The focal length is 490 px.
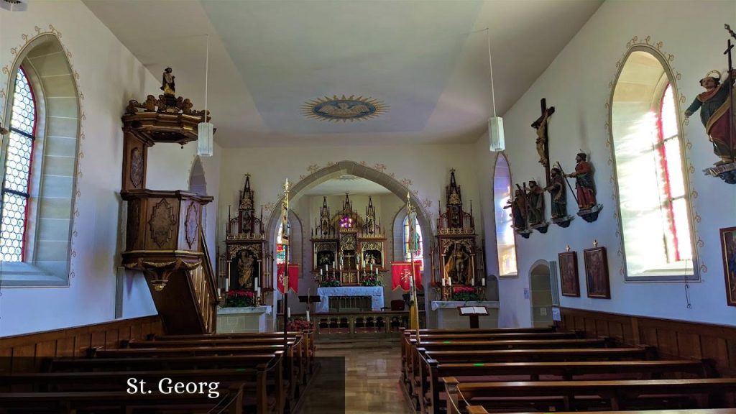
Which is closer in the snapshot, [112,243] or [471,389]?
[471,389]

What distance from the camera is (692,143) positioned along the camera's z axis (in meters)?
5.38

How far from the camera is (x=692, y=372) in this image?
5.04 meters

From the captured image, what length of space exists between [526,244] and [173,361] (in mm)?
7821

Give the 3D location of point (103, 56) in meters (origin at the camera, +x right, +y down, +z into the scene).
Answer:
(-3.93, -2.24, 7.33)

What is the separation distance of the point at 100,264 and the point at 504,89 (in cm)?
805

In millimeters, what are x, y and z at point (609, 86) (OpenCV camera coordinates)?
(3456, -1720, 7031)

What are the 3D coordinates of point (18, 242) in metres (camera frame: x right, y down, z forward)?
(-4.29, 0.44, 6.04)

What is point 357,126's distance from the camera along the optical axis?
12383 millimetres

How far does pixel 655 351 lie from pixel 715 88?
3.17m

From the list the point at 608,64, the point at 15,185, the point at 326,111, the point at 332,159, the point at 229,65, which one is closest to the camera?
the point at 15,185

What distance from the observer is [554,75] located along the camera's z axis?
893 centimetres

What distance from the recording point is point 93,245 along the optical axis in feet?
22.2

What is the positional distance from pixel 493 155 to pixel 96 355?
9.62 m

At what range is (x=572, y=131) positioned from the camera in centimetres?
820

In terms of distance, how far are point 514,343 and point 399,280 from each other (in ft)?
43.6

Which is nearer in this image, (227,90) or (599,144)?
(599,144)

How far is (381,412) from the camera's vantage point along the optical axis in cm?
645

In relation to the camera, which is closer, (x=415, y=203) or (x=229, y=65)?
(x=229, y=65)

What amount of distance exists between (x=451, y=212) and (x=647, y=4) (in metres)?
8.05

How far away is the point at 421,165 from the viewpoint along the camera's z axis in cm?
1407

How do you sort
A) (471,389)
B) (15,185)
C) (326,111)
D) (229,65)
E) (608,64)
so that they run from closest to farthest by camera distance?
(471,389) < (15,185) < (608,64) < (229,65) < (326,111)

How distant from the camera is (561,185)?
834 centimetres
